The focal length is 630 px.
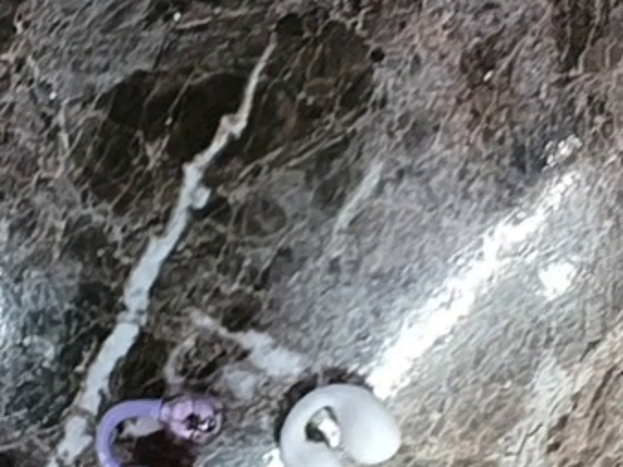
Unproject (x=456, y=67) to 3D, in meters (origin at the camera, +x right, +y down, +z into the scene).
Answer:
(0.034, -0.038, 0.141)

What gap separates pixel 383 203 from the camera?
14.2 centimetres

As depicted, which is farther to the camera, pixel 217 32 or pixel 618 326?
pixel 618 326

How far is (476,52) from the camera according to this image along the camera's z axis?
0.466 feet

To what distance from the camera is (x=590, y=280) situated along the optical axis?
0.507 ft

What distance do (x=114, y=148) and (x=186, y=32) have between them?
0.030 meters

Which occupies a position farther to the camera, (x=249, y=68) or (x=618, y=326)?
(x=618, y=326)

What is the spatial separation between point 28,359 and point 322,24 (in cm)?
10.0

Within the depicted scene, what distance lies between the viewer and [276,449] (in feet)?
0.471

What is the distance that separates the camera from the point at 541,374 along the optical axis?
0.155m

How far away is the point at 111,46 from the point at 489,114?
0.088 metres

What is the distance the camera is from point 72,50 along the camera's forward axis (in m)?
0.125

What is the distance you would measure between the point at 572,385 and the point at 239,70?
4.61 inches

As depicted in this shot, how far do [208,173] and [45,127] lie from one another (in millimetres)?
37

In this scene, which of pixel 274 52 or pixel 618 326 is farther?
pixel 618 326

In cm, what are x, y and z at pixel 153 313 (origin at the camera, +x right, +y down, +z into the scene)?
(-3.4, 1.8, 13.5)

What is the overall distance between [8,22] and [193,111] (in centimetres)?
4.7

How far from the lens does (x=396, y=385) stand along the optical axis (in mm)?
147

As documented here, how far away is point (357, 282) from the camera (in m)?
0.142

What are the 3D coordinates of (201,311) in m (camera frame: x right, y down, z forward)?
(-0.024, 0.017, 0.137)

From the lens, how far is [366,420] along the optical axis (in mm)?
143
